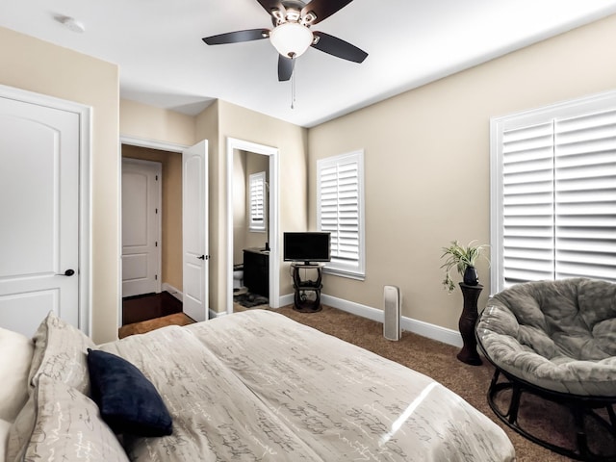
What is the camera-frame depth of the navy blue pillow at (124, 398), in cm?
97.2
